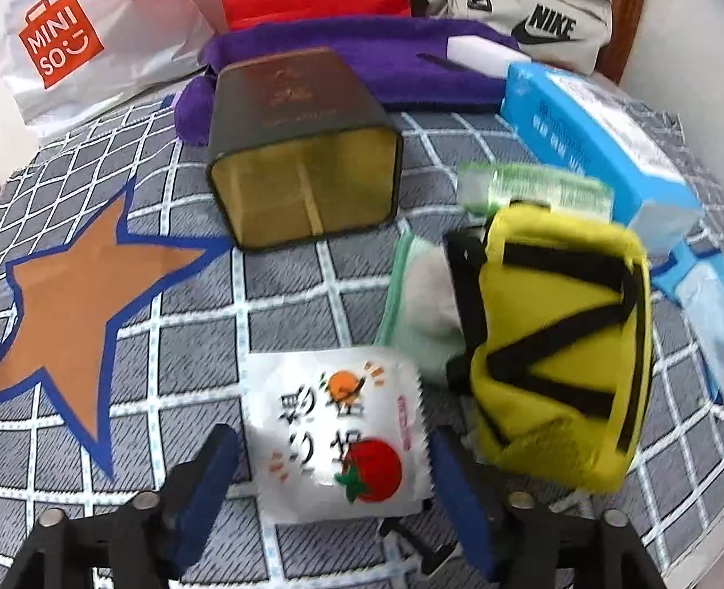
**What's the distance to the spot at pixel (346, 181) from the camera position?
Options: 9.2 cm | 14.6 cm**
14.6 cm

**Estimate the distance from the camera to the spot at pixel (214, 109).
Options: 64.5 cm | 23.9 cm | 39.2 cm | 14.5 cm**
14.5 cm

**How far is the spot at pixel (540, 402) from where the picture was taken?
Options: 9.9 cm | 6.5 cm**
9.9 cm

